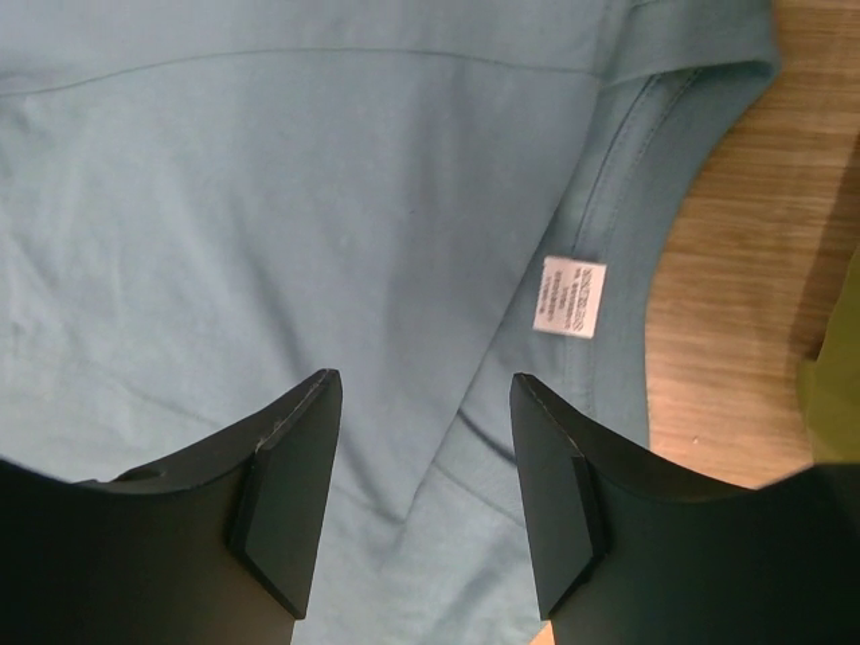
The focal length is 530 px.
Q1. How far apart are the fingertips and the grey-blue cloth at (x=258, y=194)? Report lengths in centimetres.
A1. 10.3

